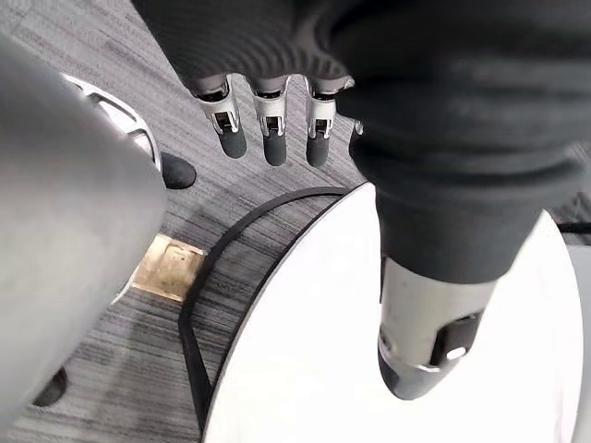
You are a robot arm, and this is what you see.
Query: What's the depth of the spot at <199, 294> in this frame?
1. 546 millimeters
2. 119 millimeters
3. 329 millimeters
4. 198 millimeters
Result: 1.
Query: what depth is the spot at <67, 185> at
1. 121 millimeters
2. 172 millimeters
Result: 1.
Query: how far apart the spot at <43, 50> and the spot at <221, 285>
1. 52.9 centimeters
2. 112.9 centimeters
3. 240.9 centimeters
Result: 1.
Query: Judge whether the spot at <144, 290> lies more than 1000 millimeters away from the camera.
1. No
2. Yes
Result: 1.
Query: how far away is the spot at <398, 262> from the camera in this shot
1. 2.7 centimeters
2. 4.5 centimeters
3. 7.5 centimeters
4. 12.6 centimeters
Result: 3.
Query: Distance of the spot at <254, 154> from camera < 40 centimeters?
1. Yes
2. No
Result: 2.
